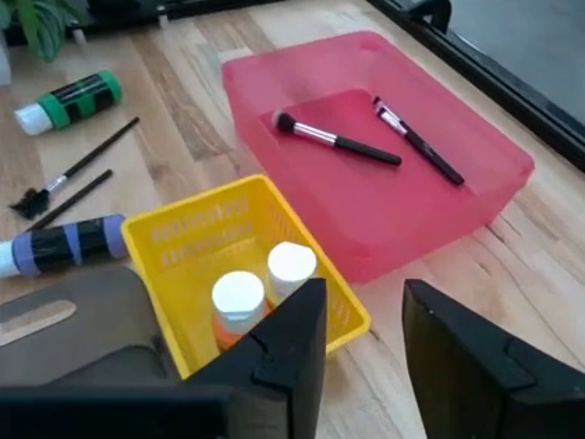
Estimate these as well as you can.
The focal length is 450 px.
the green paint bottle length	4 inches
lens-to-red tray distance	17 inches
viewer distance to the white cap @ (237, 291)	9 inches
